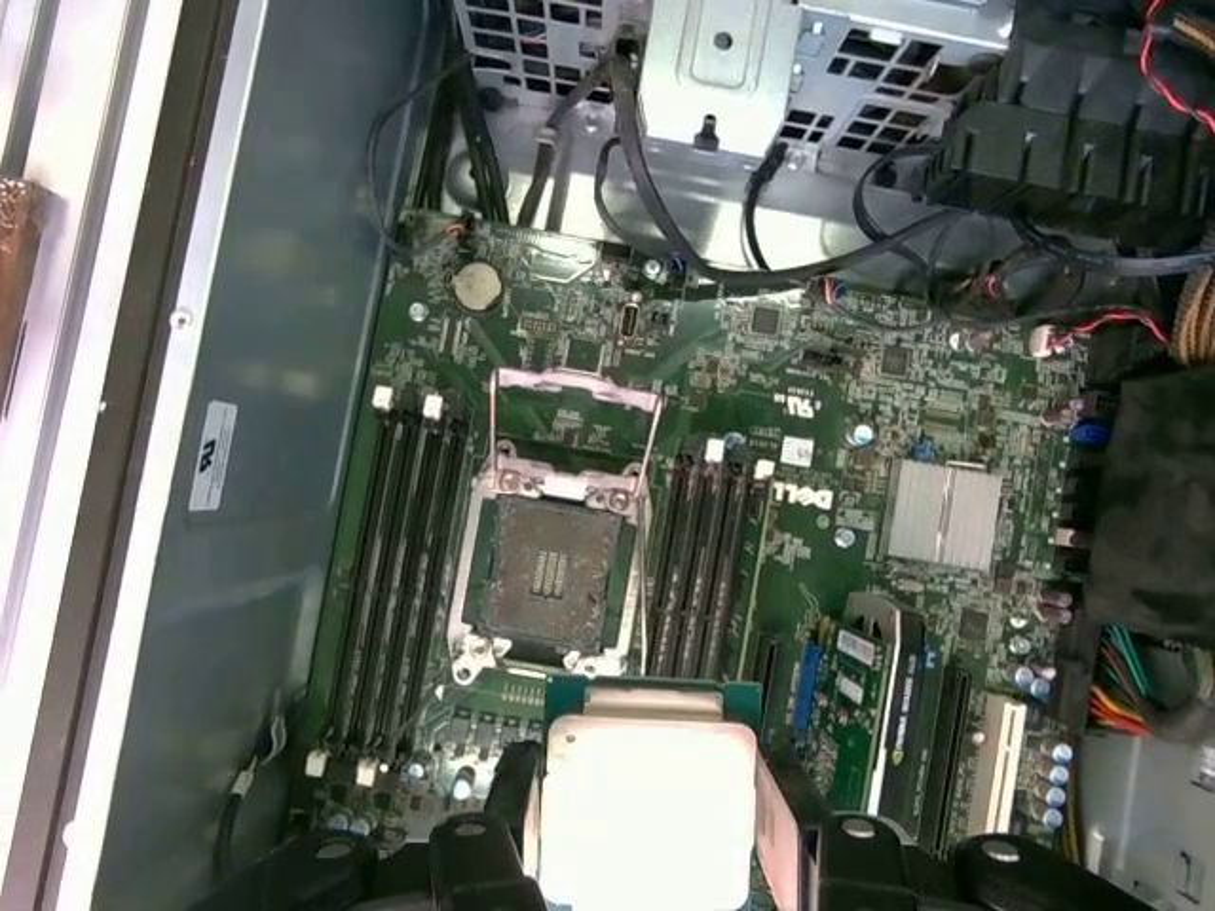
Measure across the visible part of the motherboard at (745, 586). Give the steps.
Physical size ~ 30.8 cm
Edge pixels: (341, 520), (1056, 637)
Size in pixels = sqrt((1056 - 341)**2 + (637 - 520)**2) = 725 px
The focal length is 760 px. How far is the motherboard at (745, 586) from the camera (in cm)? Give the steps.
Depth = focal length * physical size / size in pixels = 760 * 30.8 / 725 = 32.3 cm
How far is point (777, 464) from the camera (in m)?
0.321
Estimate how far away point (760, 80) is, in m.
0.243
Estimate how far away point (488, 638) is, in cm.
31.1
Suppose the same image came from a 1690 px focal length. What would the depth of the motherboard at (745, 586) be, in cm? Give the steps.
Depth = focal length * physical size / size in pixels = 1690 * 30.8 / 725 = 71.8 cm
